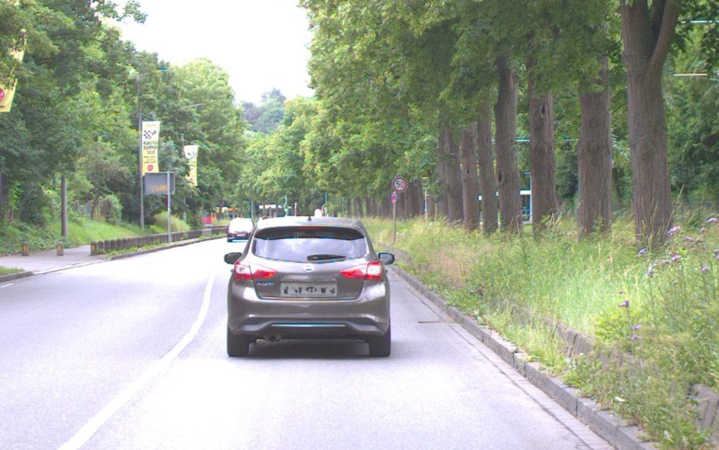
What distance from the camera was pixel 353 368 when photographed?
73.7ft

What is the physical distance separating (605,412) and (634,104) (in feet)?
55.2

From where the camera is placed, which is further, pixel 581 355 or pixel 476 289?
pixel 476 289

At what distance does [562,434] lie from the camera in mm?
15529

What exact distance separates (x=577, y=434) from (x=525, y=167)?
3856 cm

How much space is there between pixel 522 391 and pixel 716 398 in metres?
5.78

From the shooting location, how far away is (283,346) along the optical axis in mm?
22764

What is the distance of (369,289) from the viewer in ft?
73.8

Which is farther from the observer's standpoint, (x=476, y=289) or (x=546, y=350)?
(x=476, y=289)

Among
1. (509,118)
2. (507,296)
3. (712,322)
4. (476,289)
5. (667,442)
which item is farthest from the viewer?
(509,118)

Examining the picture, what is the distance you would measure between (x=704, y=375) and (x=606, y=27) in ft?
60.9

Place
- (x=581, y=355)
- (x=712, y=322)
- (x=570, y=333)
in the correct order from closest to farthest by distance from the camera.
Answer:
(x=712, y=322) < (x=581, y=355) < (x=570, y=333)

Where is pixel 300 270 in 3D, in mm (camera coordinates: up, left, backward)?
(-469, 600, -22456)

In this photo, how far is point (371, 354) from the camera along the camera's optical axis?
24827mm

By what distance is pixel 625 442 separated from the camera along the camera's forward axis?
14.6 metres

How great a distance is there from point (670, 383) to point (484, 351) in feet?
34.6

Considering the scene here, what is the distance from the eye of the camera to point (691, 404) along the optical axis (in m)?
13.2

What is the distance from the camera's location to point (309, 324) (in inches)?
878

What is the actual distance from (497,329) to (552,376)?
25.8 feet

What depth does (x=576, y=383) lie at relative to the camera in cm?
1865

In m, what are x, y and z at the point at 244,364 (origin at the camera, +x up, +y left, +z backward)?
(-1.45, 1.21, -22.85)

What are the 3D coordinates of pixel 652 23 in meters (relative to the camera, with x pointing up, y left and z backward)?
(2.77, -4.07, -30.30)
